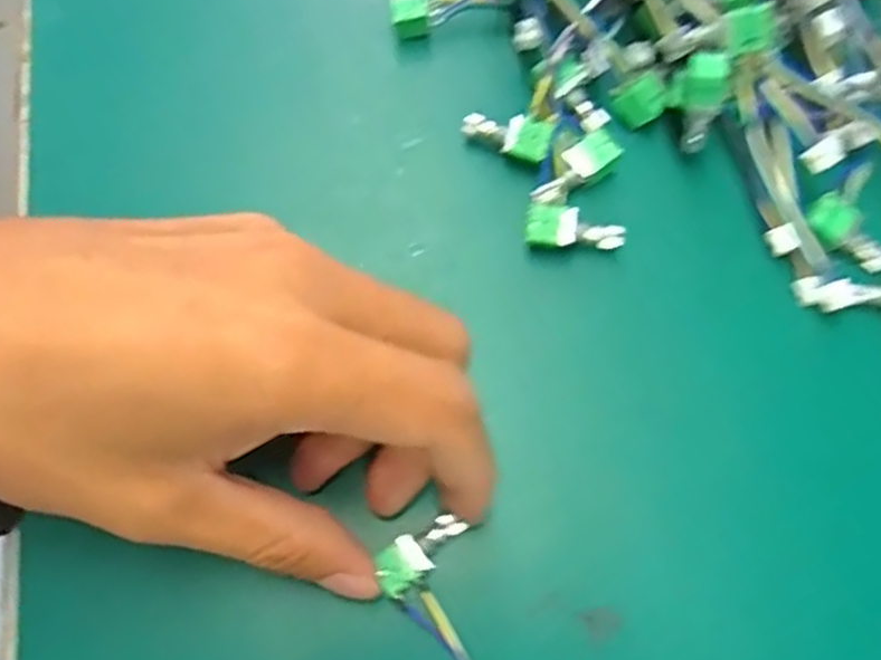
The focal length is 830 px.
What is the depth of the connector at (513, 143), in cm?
26.2
